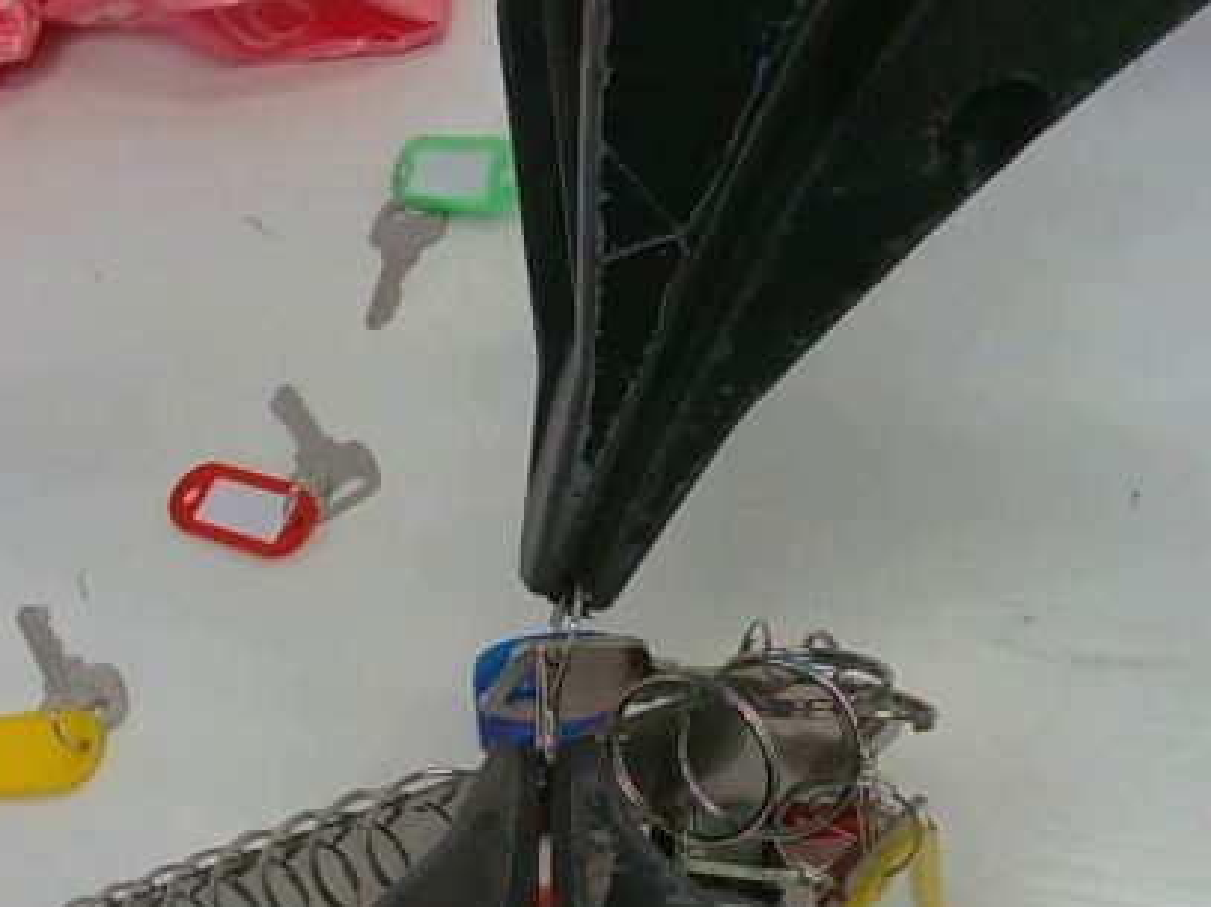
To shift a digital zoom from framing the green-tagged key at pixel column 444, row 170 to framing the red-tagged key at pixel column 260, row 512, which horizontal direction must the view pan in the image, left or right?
left
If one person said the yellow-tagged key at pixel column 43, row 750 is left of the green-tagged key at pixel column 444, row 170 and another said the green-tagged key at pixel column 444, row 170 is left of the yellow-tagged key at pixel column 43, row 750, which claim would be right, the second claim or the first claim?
the first claim
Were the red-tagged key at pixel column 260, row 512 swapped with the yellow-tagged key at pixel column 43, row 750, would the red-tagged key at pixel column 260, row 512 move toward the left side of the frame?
yes
